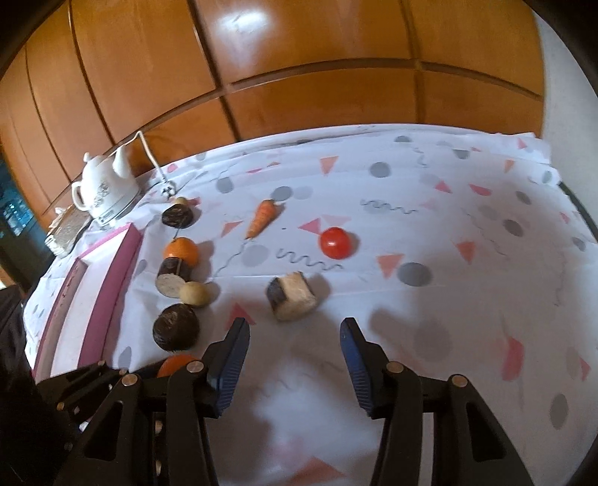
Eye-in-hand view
How far does the carrot @ 263,218 lie from the point of view of this shot? Measure in inches. Round it.

10

Checking: how far is the tomato @ 335,243 from my camera right now? Measure in inches. Round it.

8

Find the distance between the spot at 361,285 and the camera. Measure in inches. Round it.

7

